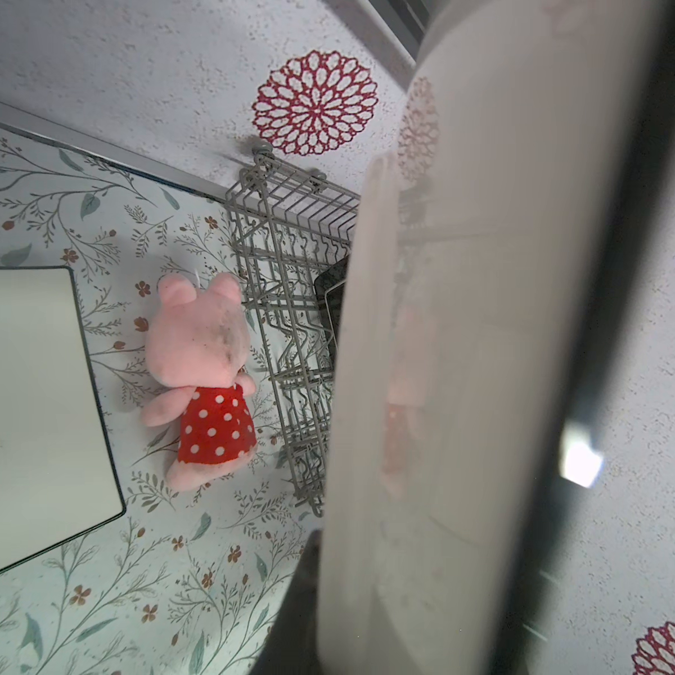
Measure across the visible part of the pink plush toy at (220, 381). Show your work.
Actual size ≈ 10.1 cm
Edges: (161, 383), (253, 380)
Size in the image = √((253 - 161)² + (383 - 380)²) = 92 px
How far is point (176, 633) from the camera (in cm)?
35.6
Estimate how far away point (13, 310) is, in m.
0.32
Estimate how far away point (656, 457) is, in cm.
68.0
